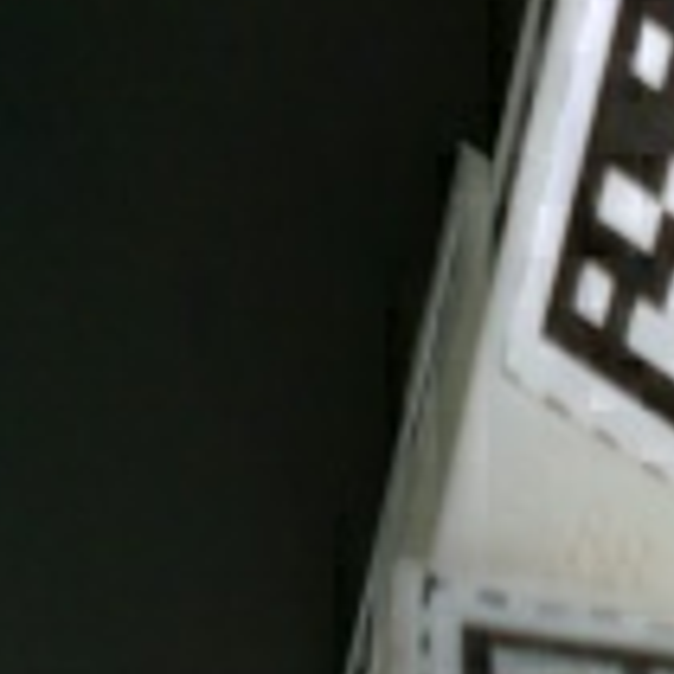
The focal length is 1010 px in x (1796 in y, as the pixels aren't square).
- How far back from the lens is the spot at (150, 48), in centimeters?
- 18.9 centimeters
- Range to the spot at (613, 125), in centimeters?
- 8.3 centimeters
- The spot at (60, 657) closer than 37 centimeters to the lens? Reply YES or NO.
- YES
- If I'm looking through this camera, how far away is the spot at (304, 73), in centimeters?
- 18.6 centimeters
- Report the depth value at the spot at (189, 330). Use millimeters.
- 195 millimeters
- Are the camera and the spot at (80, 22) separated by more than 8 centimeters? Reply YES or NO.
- YES
